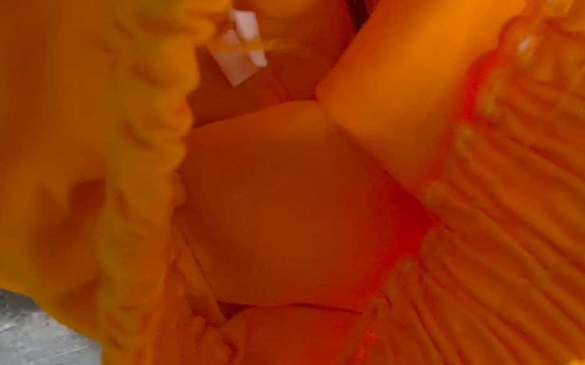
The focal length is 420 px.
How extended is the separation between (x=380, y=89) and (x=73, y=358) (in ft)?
0.332

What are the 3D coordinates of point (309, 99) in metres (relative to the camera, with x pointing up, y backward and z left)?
(0.018, -0.102, -0.004)

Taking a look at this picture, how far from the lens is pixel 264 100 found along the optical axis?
10.2 centimetres

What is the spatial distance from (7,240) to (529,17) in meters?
0.106

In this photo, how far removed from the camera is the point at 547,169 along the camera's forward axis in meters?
0.075

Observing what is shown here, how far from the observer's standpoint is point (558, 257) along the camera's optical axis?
0.073m

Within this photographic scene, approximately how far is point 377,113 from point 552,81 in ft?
0.099

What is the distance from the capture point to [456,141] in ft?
0.285

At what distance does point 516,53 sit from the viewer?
0.257ft

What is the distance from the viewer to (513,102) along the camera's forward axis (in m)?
0.079

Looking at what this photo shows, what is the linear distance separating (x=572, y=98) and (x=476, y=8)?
2.3 cm

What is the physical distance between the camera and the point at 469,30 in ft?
0.268

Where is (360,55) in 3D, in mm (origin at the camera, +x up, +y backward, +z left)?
(23, -86, -13)

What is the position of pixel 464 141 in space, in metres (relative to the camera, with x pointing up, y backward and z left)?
(0.007, -0.085, -0.034)

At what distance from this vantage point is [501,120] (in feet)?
0.264

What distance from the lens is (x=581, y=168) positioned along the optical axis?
0.072m
